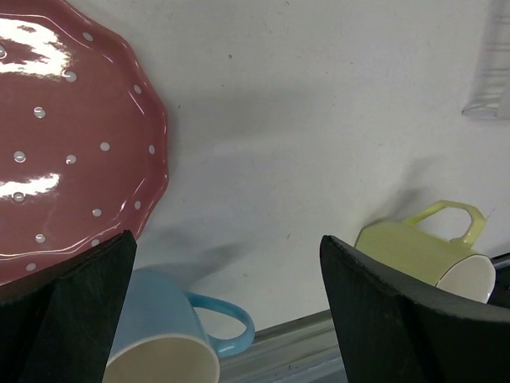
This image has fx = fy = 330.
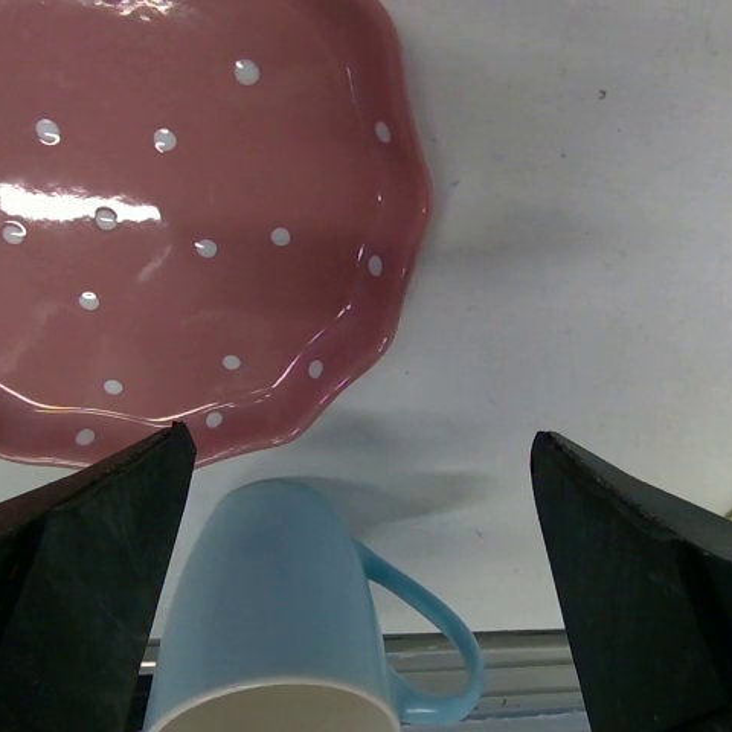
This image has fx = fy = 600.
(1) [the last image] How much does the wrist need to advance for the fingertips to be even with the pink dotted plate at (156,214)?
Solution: 7.9cm.
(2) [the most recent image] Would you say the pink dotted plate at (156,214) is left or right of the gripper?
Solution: Left.
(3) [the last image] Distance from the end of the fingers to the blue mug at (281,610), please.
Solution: 7.9cm.
